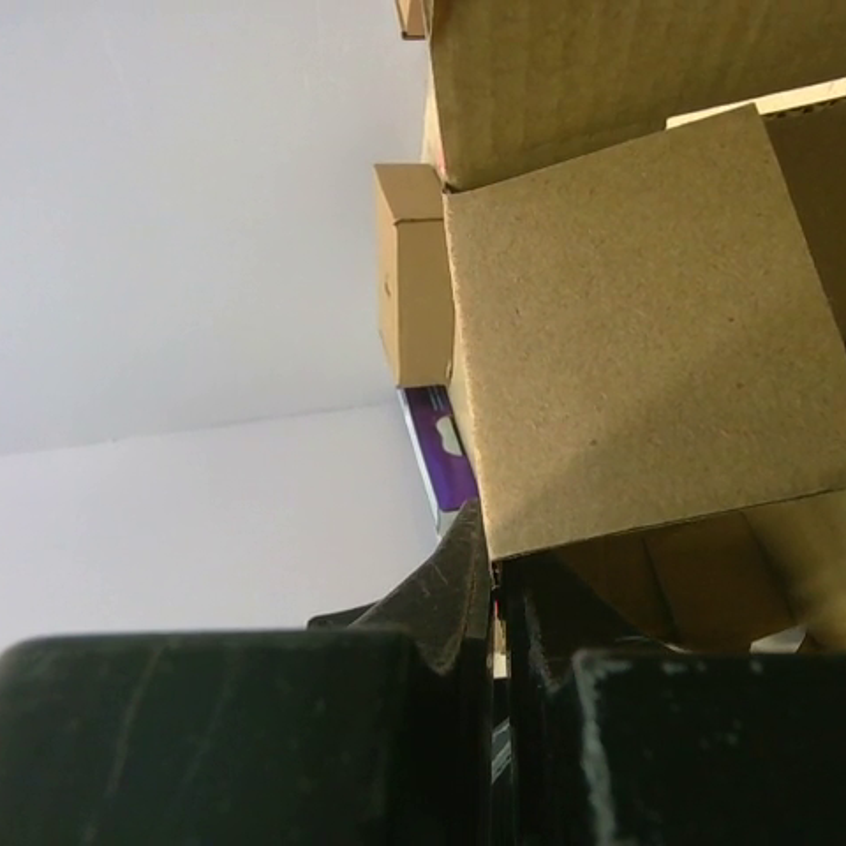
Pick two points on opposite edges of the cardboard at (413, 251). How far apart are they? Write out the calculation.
Physical size ≈ 19.7 cm
Endpoints: (412, 164), (417, 386)
Apparent size = √((417 − 412)² + (386 − 164)²) = 222 px
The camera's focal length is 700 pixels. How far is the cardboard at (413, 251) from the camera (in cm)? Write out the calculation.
Depth = focal length × physical size ÷ apparent size = 700 × 19.7 ÷ 222 = 62.1 cm
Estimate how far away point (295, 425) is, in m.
0.99
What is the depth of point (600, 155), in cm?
11.4
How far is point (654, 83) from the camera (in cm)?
10.4
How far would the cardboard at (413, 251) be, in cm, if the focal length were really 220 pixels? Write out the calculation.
Depth = focal length × physical size ÷ apparent size = 220 × 19.7 ÷ 222 = 19.5 cm
